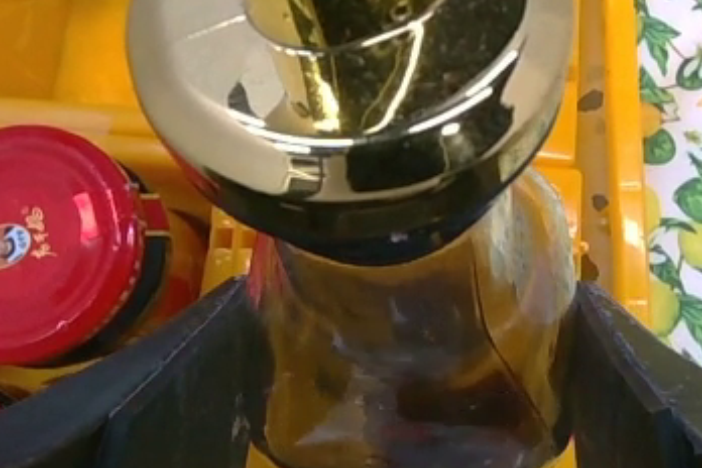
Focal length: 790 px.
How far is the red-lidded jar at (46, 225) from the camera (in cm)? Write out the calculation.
True size ~ 6.5 cm
Endpoints: (46, 128), (46, 364)
Size in the image = 364 - 128 = 236 px
Distance = focal length * true size / size in the image = 790 * 6.5 / 236 = 21.8 cm
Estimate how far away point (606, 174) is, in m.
0.304
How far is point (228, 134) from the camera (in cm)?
8.1
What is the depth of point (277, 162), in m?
0.080
